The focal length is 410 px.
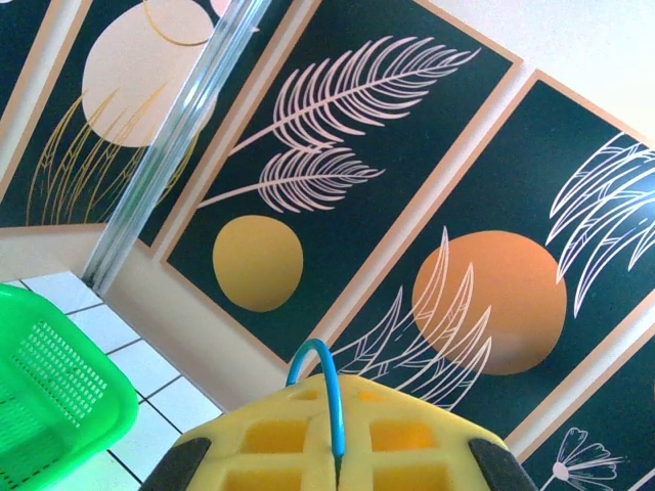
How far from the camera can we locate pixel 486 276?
2.055ft

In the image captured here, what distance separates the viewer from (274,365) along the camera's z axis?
0.744 meters

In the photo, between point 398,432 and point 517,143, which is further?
point 517,143

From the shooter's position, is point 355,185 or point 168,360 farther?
point 168,360

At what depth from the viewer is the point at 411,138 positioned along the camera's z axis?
24.95 inches

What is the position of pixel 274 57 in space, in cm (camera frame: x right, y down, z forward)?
(-8.6, -32.1, 68.0)

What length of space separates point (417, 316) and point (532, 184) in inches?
10.53

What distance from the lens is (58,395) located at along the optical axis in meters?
0.509

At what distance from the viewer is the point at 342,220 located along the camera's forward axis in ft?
2.232

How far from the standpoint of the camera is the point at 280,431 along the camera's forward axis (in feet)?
0.236

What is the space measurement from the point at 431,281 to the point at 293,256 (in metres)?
0.238

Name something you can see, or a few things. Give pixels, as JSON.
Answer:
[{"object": "blue cable", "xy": [329, 372]}]

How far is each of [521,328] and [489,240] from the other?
145 millimetres

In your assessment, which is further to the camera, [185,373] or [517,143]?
[185,373]

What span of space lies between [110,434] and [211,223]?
40.0 cm

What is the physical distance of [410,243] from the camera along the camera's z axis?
654mm

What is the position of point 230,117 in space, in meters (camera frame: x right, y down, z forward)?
(-0.168, -0.231, 0.714)

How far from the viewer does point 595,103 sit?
1.832 feet
